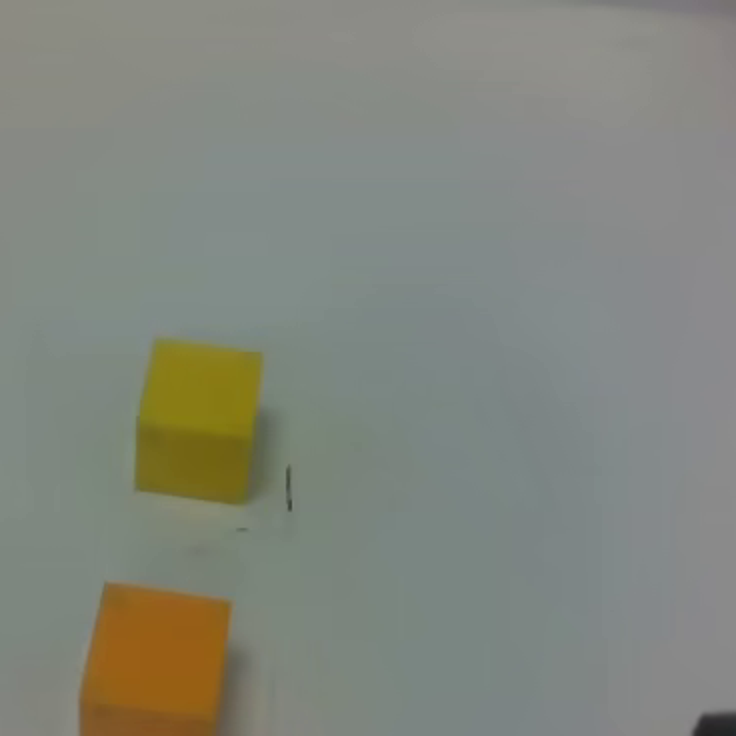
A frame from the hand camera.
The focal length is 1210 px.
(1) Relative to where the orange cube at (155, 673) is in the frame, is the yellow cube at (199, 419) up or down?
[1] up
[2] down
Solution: 1
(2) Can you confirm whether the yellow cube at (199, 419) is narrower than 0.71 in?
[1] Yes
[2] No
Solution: 2
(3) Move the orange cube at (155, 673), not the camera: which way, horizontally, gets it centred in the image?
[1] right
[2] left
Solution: 1
